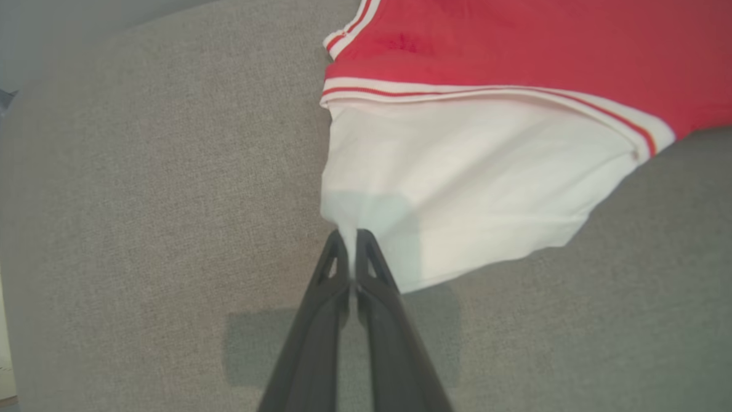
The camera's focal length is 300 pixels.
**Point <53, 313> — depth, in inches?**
7.7 inches

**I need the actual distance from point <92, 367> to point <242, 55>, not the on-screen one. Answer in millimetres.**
241 millimetres

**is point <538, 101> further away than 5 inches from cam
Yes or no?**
yes

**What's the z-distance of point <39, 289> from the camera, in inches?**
7.8 inches

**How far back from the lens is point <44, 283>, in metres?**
0.198 metres

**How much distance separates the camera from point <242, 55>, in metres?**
0.225 metres

